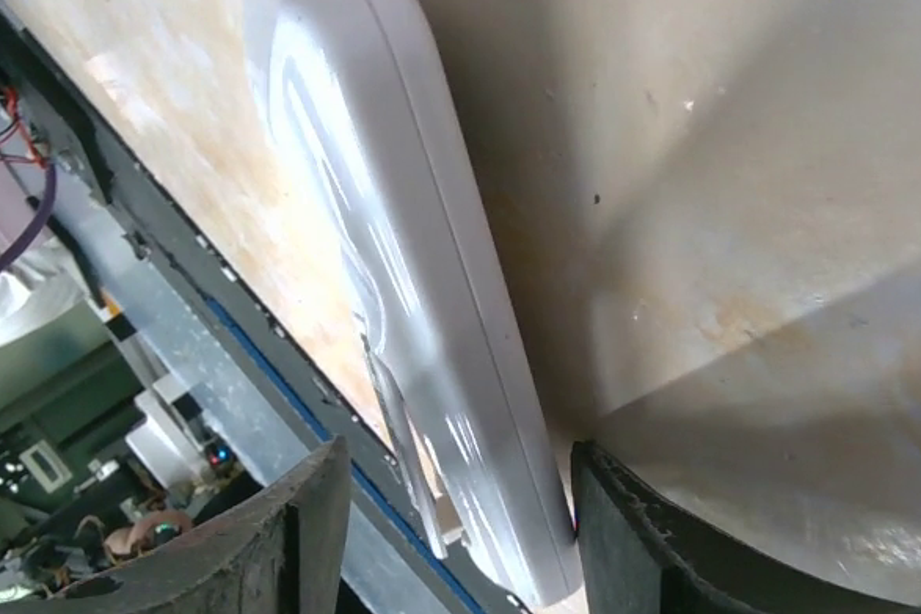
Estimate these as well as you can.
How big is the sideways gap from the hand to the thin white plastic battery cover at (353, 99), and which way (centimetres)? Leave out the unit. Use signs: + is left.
1.1
